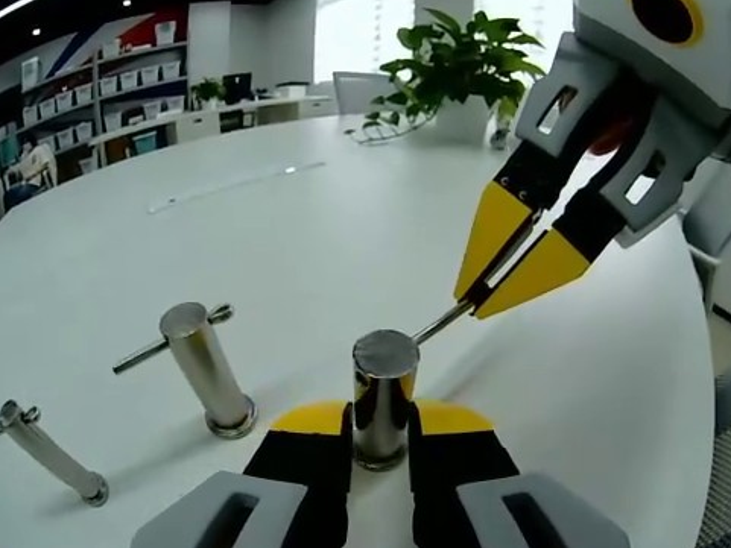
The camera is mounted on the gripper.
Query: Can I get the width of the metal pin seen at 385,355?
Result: 1.8 cm
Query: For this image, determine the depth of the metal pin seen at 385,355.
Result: 9.4 cm
